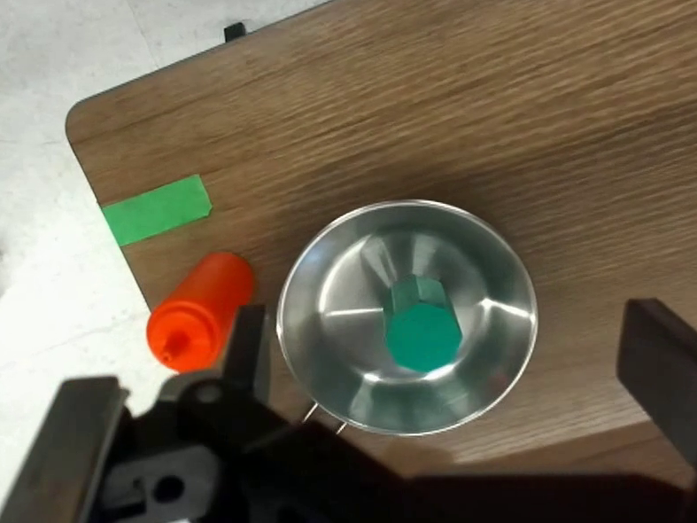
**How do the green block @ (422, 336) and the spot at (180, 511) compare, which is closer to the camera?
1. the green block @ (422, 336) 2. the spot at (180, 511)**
2.

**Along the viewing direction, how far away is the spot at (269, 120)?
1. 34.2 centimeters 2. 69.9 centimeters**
1.

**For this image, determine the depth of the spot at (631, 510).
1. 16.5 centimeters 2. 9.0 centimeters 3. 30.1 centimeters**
2.

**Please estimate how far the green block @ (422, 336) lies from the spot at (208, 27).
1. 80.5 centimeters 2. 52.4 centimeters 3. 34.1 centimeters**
1.

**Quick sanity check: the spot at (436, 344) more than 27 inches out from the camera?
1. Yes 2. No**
2.

